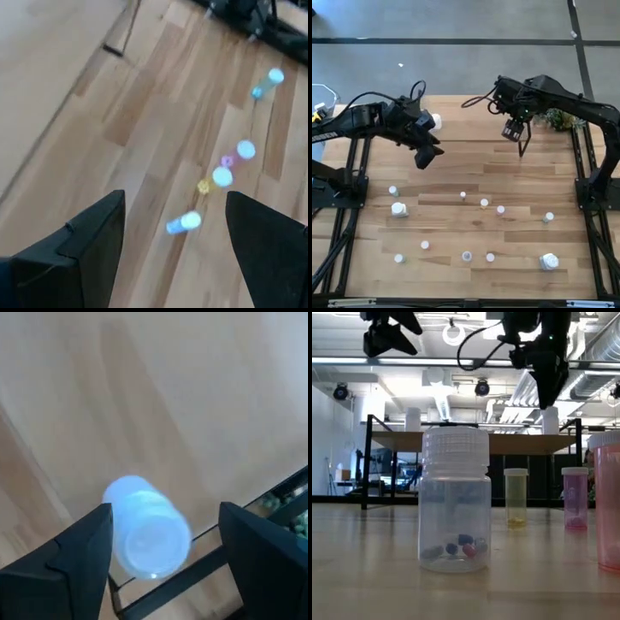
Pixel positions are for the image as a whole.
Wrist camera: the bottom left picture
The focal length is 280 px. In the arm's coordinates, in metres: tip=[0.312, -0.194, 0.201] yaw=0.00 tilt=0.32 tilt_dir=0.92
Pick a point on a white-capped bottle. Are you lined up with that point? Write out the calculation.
White-capped bottle: at (147, 529)
Spot straight below the gripper: (169, 511)
Offset right in the picture ≈ -0.009 m
Offset up in the picture ≈ -0.007 m
Picture right, in the arm's axes = (cos(yaw), sin(yaw)) = (cos(0.00), sin(0.00)) = (1.000, 0.000)
Picture up, in the arm's axes = (-sin(yaw), cos(yaw)) = (0.000, 1.000)
Move = offset right * picture right + offset up * picture up = -0.009 * (1.000, 0.000) + (-0.007) * (0.000, 1.000) = (-0.009, -0.007) m
New position = tip + move = (0.312, -0.194) + (-0.009, -0.007) = (0.303, -0.201) m
Distance to move = sqrt((-0.009)^2 + (-0.007)^2) = 0.011 m
Lined up (within 0.02 m)? 0.011 < 0.02, so yes
